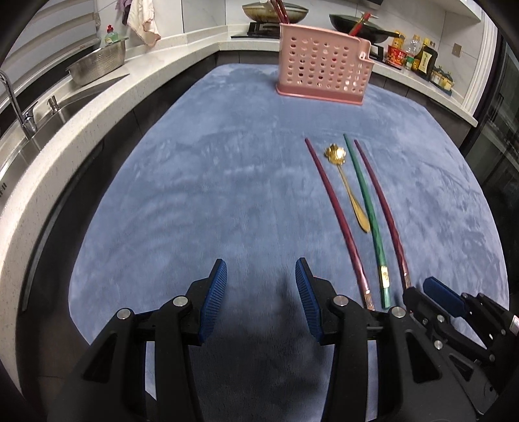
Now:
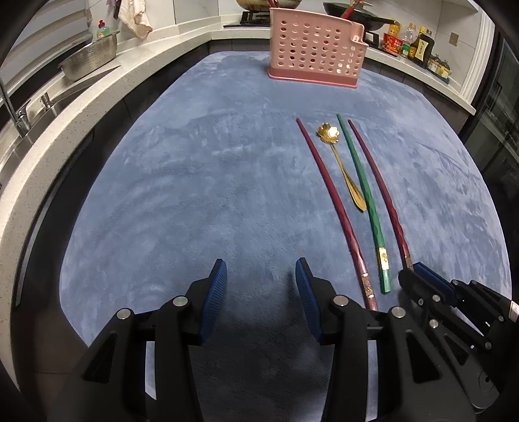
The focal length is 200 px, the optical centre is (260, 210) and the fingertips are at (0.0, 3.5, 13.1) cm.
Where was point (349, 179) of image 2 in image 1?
[355, 201]
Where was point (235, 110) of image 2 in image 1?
[245, 128]
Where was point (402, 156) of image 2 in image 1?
[405, 175]
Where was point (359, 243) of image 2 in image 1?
[363, 262]
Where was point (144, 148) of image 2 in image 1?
[155, 162]
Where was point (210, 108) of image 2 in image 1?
[220, 124]
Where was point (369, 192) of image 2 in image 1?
[373, 212]
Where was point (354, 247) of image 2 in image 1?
[358, 266]
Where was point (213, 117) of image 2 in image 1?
[224, 135]
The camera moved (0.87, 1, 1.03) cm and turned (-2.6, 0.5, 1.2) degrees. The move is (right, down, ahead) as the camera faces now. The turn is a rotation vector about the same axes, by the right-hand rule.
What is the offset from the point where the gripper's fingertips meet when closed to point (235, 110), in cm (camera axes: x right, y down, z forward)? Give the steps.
In image 1: (245, 128)
Lens distortion: small
With the camera's turn undone = (245, 128) rotated by (2.6, -0.5, -1.2) degrees = (241, 117)
Disparity in y = 117 - 110 = 7 px, too small to triangulate
Depth ≈ 25.1 cm
Right of the camera ≈ -3.4 cm
Down from the camera ≈ -13.9 cm
From the fingertips = (right, down, depth) - fingertips = (-3.4, -13.9, 25.1) - (0.0, 3.5, 13.1) = (-3.4, -17.4, 12.0) cm
Would closing now pinch that exact spot? no
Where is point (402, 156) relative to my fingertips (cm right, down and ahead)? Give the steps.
In image 1: (405, 175)
Lens distortion: too large to triangulate
Depth ≈ 21.8 cm
Right of the camera ≈ 19.8 cm
Down from the camera ≈ -7.5 cm
From the fingertips = (right, down, depth) - fingertips = (19.8, -7.5, 21.8) - (0.0, 3.5, 13.1) = (19.8, -11.0, 8.7) cm
Would closing now pinch that exact spot? no
